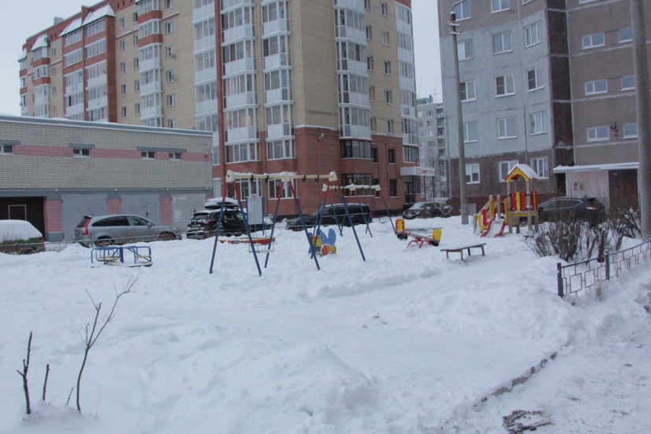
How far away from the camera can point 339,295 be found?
10.9 metres

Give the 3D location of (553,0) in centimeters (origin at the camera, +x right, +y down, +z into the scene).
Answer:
(1496, -1423, 3601)

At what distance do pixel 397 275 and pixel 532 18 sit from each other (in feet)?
101

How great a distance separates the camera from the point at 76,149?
3182 centimetres

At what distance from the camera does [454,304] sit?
883 cm

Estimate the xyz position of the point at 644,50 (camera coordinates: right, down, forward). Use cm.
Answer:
(817, -427, 1414)

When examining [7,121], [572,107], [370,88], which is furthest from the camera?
[370,88]

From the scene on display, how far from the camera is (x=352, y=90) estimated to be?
48.4m

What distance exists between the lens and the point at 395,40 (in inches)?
2173

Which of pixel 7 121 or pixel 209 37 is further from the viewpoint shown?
pixel 209 37

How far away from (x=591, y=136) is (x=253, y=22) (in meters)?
28.0

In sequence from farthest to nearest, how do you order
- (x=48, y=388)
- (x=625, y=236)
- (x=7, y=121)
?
(x=7, y=121) > (x=625, y=236) > (x=48, y=388)

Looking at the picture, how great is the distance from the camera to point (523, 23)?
37.3 meters

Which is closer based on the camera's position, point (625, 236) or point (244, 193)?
point (625, 236)

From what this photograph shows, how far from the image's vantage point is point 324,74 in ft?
153

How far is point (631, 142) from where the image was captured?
114 ft

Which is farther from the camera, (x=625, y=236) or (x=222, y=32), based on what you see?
(x=222, y=32)

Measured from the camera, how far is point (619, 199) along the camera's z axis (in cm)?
1566

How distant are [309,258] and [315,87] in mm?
32182

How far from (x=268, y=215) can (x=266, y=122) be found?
947 cm

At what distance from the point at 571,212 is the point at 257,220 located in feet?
62.3

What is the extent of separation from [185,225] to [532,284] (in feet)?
99.2

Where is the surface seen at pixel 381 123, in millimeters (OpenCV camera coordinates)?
(5354, -9041, 52872)
